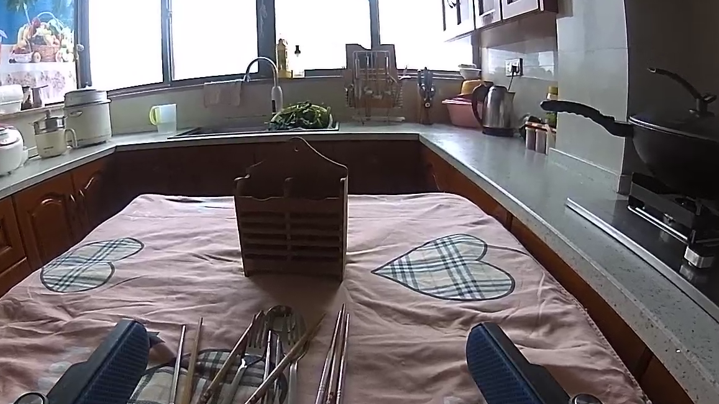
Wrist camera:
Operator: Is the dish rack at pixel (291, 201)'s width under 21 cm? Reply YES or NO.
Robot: YES
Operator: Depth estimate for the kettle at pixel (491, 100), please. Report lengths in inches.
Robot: The distance from the camera to the kettle at pixel (491, 100) is 59.6 in.
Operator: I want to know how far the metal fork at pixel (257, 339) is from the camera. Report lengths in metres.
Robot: Measured from the camera, the metal fork at pixel (257, 339) is 0.395 m away.
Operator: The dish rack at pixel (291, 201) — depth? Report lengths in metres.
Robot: The dish rack at pixel (291, 201) has a depth from the camera of 0.497 m.
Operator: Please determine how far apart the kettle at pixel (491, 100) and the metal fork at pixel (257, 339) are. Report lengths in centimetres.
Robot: The 3D distance between the kettle at pixel (491, 100) and the metal fork at pixel (257, 339) comes to 155.6 cm.
